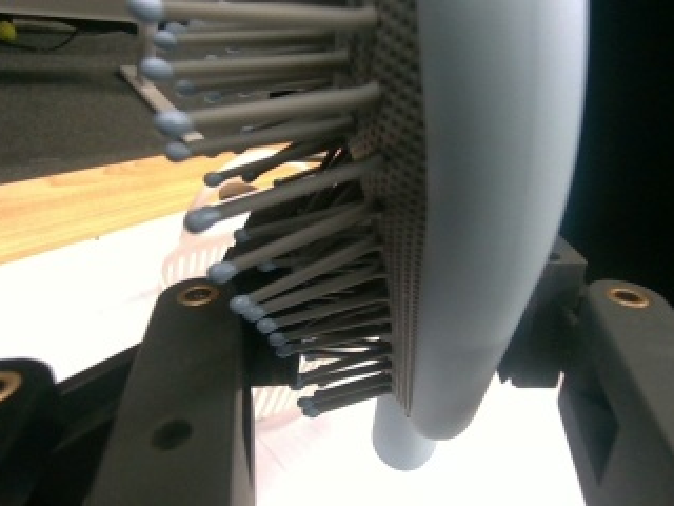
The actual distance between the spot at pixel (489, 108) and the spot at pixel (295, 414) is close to 29 centimetres.
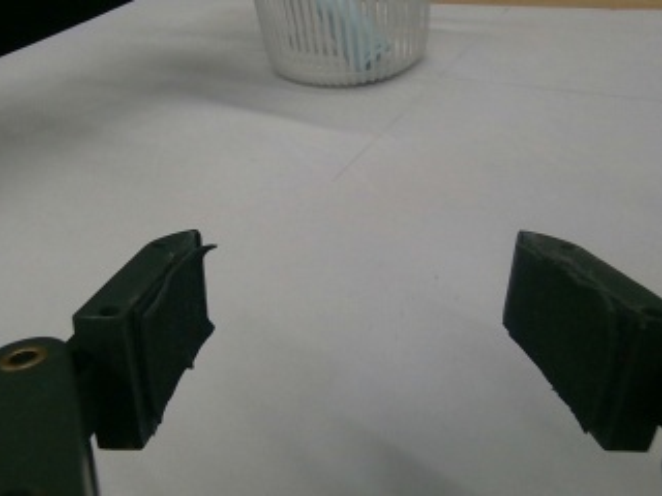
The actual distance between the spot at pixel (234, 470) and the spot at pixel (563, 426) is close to 10 centimetres.
